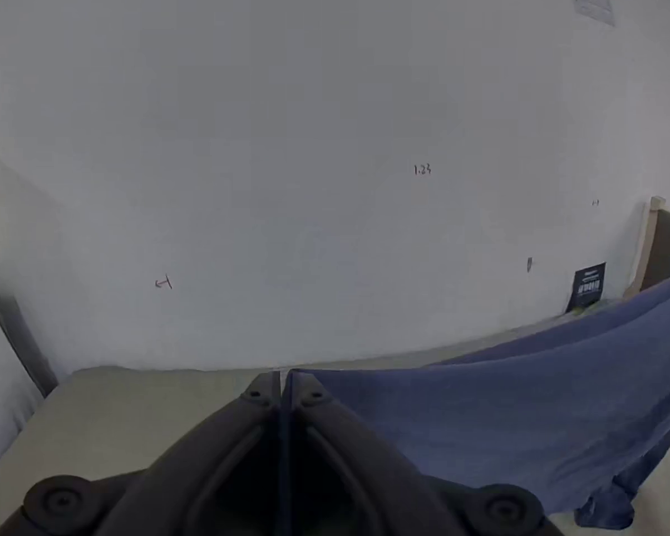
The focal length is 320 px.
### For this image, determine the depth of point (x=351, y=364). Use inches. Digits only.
32.0

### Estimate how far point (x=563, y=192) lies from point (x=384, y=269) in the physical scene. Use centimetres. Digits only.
56.1

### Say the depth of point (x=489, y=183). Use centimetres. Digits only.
68.5

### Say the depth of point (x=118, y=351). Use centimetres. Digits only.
77.1

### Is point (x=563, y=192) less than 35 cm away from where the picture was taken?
No.

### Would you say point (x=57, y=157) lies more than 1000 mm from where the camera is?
No.

